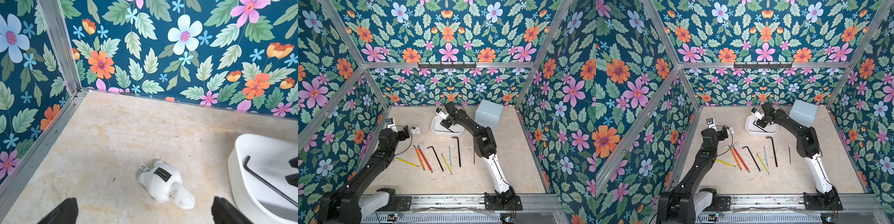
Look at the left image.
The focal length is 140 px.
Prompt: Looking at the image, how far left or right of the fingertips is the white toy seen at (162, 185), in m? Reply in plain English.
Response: Compared with the fingertips, the white toy seen at (162, 185) sits off to the side by 0.024m right.

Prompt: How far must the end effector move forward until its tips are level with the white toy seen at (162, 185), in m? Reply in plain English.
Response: Moving straight along its axis, the tool tip reaches the level of the white toy seen at (162, 185) after 0.117m.

